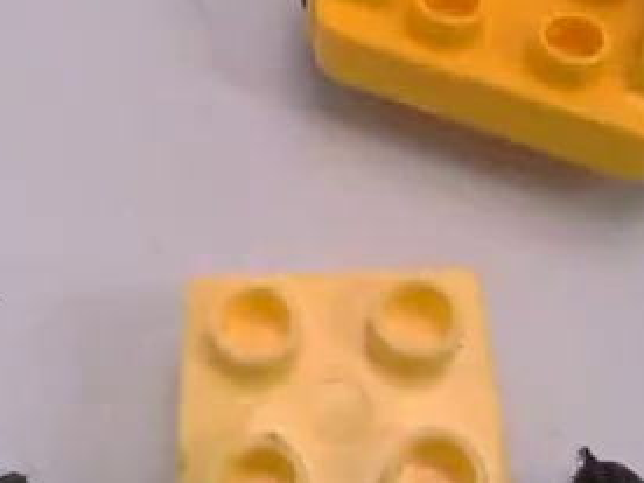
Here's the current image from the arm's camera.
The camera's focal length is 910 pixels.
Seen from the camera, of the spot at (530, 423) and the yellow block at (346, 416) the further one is the spot at (530, 423).
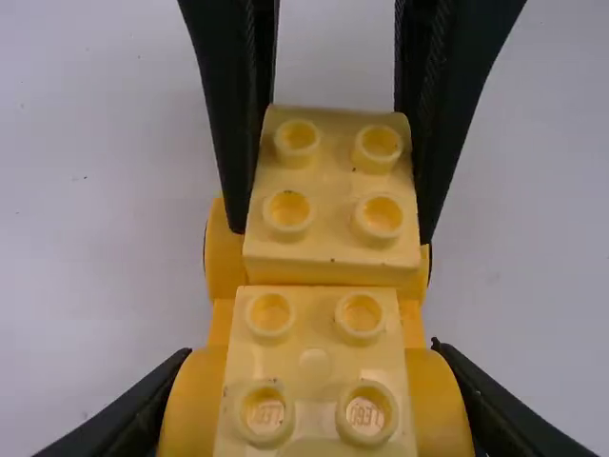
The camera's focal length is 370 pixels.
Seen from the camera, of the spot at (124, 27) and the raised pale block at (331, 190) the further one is the spot at (124, 27).
